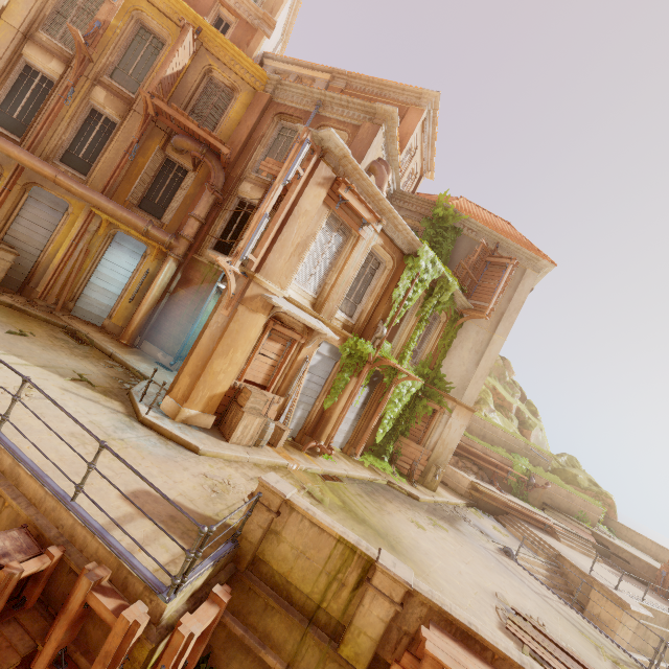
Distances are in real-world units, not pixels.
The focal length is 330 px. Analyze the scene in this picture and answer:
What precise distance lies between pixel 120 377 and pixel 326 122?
12.5 metres

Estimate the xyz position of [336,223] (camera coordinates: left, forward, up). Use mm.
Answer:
(-53, 11242, 3742)

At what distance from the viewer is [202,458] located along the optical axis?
817 centimetres

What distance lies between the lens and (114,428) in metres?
7.46

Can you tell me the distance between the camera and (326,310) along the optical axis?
11.7 metres

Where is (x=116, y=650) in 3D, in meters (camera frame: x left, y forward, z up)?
(2.49, 3.82, -3.61)

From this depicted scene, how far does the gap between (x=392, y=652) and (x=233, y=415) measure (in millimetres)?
6513

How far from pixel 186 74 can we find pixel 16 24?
5.48 meters

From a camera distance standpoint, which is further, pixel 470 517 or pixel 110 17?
pixel 470 517

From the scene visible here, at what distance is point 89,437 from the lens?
6.66 m

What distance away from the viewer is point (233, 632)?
563 cm

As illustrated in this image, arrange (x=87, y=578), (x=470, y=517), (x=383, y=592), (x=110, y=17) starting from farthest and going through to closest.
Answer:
(x=470, y=517), (x=110, y=17), (x=383, y=592), (x=87, y=578)

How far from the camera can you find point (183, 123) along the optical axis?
1259 centimetres

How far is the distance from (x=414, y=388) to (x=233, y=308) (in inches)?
391

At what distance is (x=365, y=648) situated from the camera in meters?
5.12

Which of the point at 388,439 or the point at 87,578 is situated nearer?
the point at 87,578

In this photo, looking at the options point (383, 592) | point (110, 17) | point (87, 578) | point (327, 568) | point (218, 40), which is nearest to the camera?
point (87, 578)

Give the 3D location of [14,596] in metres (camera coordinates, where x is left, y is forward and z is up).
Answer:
(4.14, 4.32, -3.38)

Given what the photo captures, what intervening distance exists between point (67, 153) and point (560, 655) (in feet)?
72.2

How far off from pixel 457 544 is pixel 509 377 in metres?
27.8

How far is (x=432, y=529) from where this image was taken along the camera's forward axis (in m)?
11.7

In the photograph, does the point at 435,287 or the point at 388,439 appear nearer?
the point at 435,287

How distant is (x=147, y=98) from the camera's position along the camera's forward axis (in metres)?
12.1
